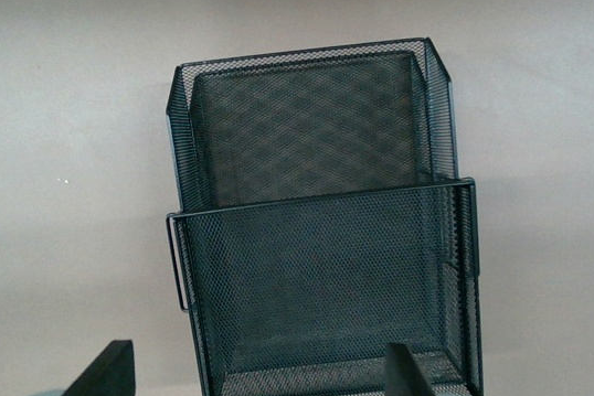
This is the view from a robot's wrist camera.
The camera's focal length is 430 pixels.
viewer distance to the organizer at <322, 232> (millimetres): 486
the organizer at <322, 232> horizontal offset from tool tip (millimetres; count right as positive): 49
